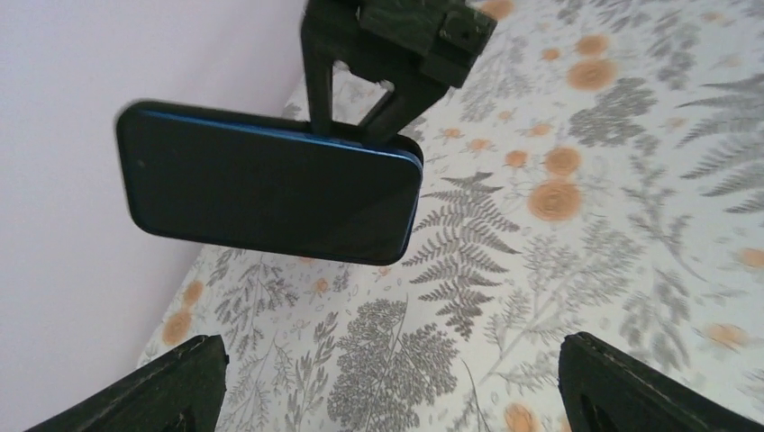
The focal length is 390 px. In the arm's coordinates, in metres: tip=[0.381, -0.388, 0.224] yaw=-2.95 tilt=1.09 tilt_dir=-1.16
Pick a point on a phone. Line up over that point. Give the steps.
Phone: pixel (269, 193)
Spot straight below the gripper: below the image
Gap right in the image ~ -0.078 m
Gap up in the image ~ 0.096 m
Image right, in the arm's axes = (cos(yaw), sin(yaw)) = (cos(-2.95), sin(-2.95)) = (-0.982, -0.190)
Image up, in the arm's axes = (-sin(yaw), cos(yaw)) = (0.190, -0.982)
Move = gap right * image right + gap up * image up = -0.078 * (-0.982, -0.190) + 0.096 * (0.190, -0.982) = (0.095, -0.079) m
New position = tip + move = (0.381, -0.388) + (0.095, -0.079) = (0.476, -0.467) m
Length of the move = sqrt(0.095**2 + (-0.079)**2) = 0.124 m
Already lined up (within 0.02 m)? 0.124 >= 0.02, so no
